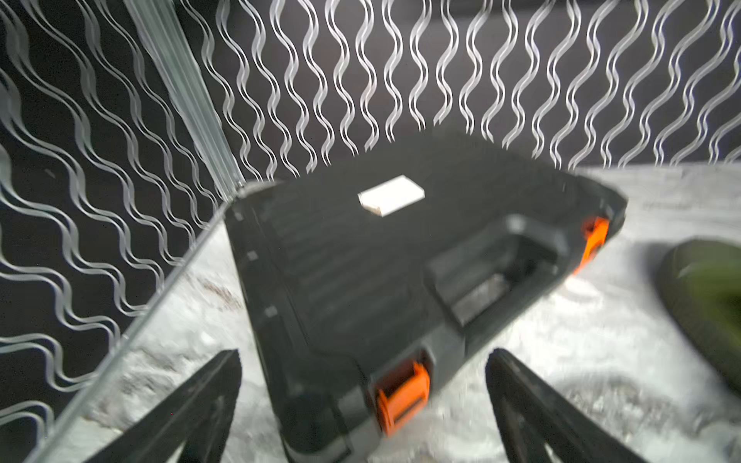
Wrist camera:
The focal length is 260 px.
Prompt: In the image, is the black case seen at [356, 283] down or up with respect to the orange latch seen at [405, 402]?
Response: up

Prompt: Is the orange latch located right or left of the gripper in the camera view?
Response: right

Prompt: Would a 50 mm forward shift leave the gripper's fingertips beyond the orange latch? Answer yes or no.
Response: yes

